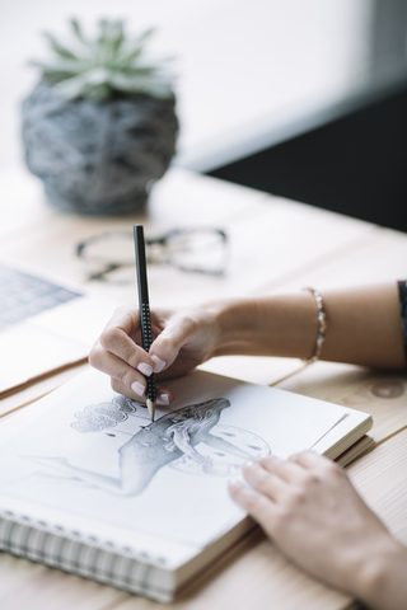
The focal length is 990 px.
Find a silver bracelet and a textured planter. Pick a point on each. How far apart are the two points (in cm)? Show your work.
Silver bracelet: at (319, 327), depth ≈ 83.6 cm
Textured planter: at (98, 149), depth ≈ 102.0 cm
Offset in the image plane ≈ 27.2 cm
Depth offset = 102.0 − 83.6 = 18.4 cm
Distance = √(offset in the image plane² + depth offset²) = √(27.2² + 18.4²) = 32.8 cm
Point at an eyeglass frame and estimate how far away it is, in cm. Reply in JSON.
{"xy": [148, 244], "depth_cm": 100.7}
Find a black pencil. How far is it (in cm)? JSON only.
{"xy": [144, 311], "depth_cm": 75.4}
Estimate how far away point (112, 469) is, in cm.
67.8
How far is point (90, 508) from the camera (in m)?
0.647
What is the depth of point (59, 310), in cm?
90.2
